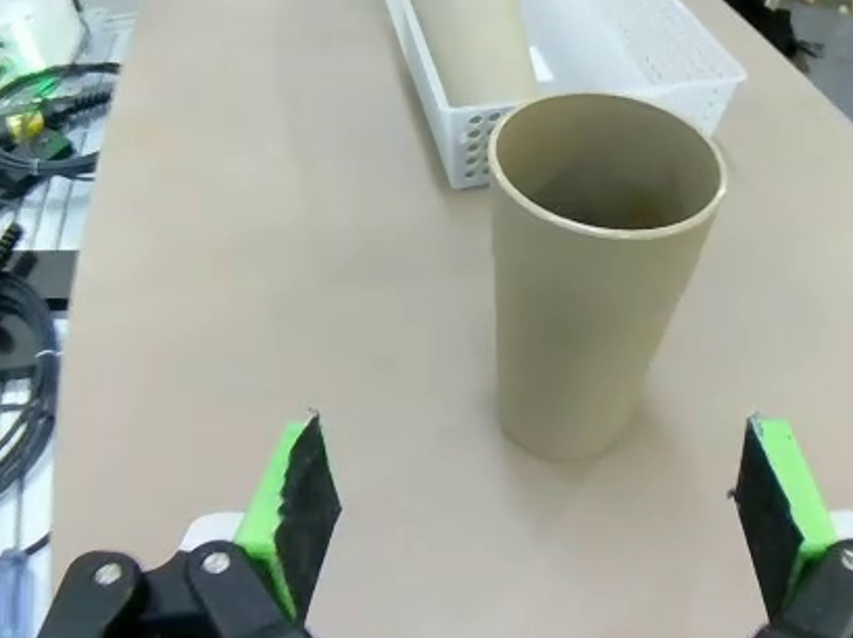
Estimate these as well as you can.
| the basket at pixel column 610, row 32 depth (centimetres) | 68.2 |
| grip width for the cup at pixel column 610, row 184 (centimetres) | 7.3 |
